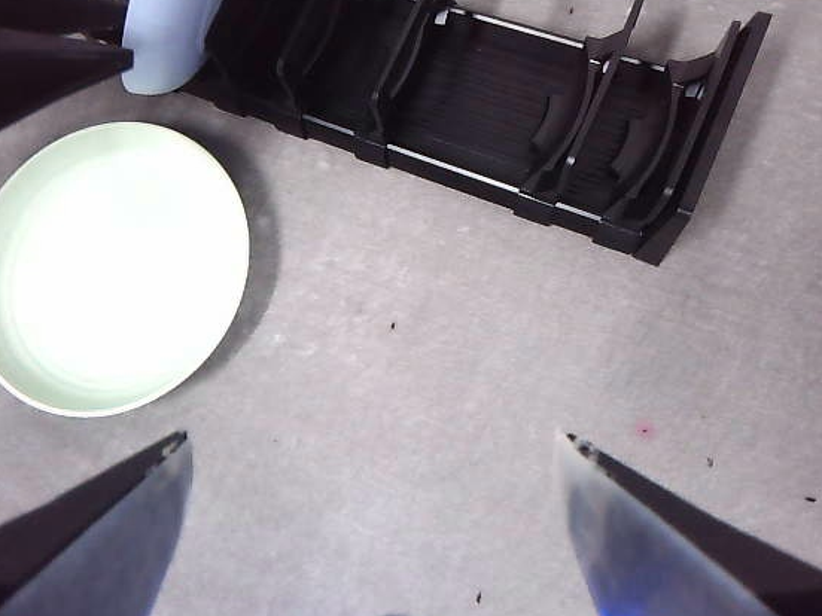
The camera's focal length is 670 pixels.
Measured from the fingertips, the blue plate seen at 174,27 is 29.0 centimeters away.
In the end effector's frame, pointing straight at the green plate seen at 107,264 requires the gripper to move down.
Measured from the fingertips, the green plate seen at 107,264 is 38.8 centimeters away.
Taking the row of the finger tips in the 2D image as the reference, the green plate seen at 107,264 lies above it.
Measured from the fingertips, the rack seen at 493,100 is 35.1 centimeters away.
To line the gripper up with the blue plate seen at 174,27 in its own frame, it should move 10.5 centimeters to the left and 8.7 centimeters up.
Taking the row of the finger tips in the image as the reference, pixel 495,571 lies below it.
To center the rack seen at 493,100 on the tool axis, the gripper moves 7.1 centimeters to the right and 4.8 centimeters up.
